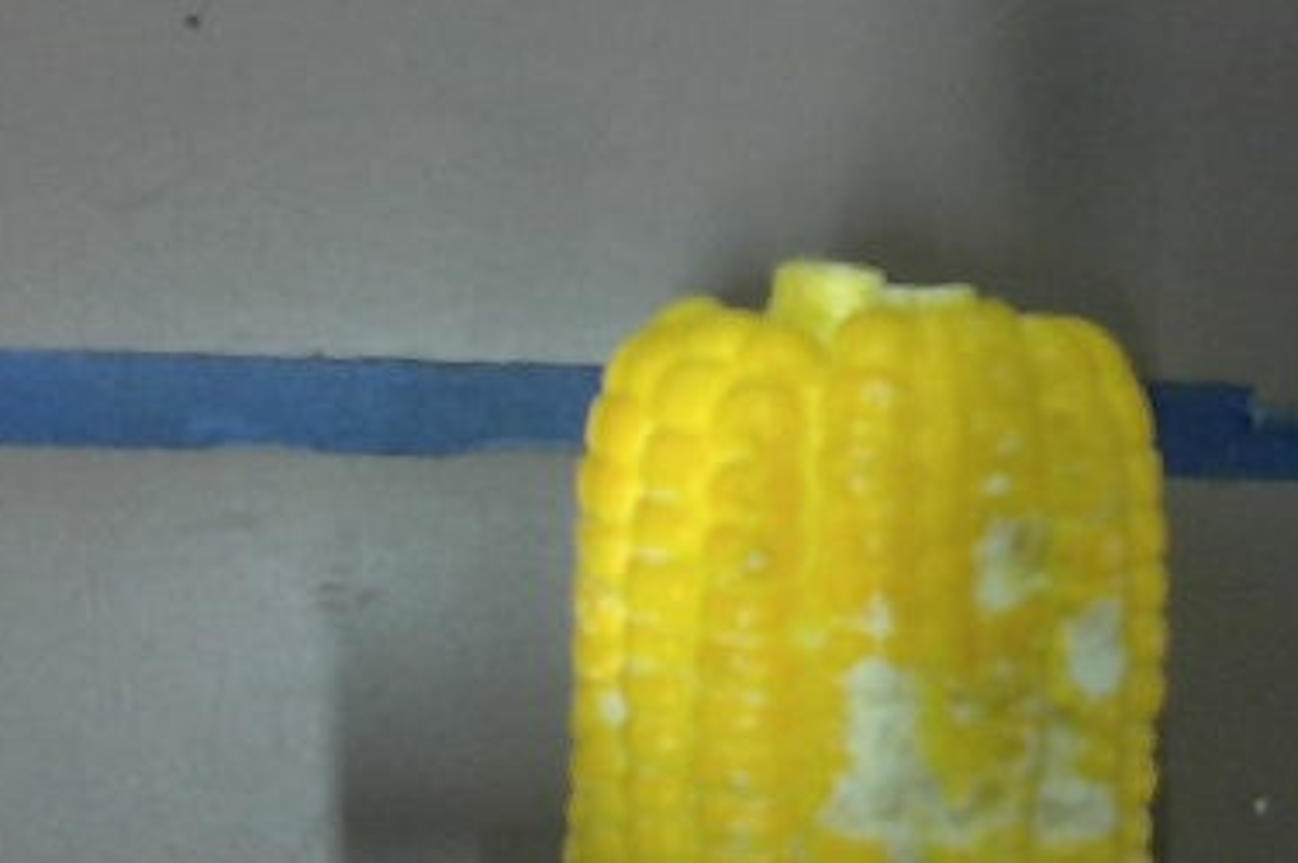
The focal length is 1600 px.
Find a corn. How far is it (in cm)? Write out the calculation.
Location: (868, 623)
Edge pixels: (574, 744), (1154, 765)
Size in pixels = sqrt((1154 - 574)^2 + (765 - 744)^2) = 580 px
Real size ≈ 4.9 cm
Distance from the camera = focal length * real size / size in pixels = 1600 * 4.9 / 580 = 13.5 cm
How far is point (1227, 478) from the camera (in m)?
0.166
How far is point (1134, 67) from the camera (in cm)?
16.5
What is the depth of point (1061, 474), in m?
0.129
